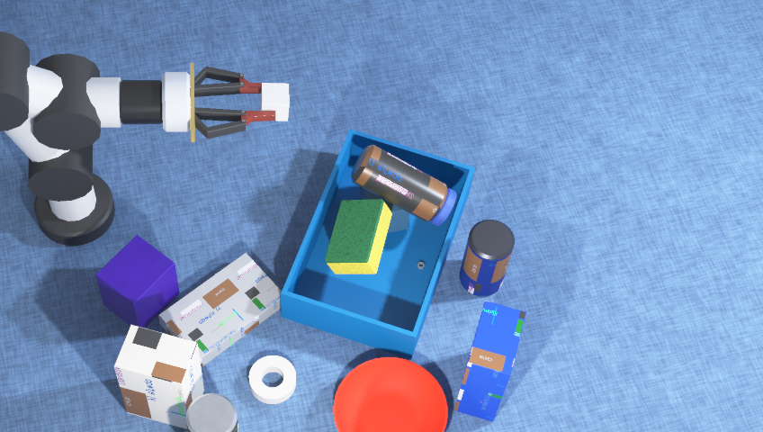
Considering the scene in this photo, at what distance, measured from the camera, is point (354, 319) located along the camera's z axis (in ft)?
5.91

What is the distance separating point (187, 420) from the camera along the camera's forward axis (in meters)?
1.66

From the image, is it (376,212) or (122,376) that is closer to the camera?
(122,376)

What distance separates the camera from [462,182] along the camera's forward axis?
1968 mm

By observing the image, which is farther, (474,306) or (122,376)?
(474,306)

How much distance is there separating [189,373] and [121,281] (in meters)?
0.19

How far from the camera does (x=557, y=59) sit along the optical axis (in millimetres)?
2145

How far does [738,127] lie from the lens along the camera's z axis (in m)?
2.10

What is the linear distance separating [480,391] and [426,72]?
0.61m

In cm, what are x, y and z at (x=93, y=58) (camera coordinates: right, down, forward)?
(-46.9, -25.7, 208.6)

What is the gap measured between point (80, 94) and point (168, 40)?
461 mm

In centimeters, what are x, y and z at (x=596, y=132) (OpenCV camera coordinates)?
(34.8, -13.5, 207.5)

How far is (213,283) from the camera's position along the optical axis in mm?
1858

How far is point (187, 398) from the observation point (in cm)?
169.9

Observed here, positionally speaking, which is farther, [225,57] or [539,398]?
[225,57]

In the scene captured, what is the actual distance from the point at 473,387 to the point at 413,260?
26.9cm

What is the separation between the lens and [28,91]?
1631 millimetres
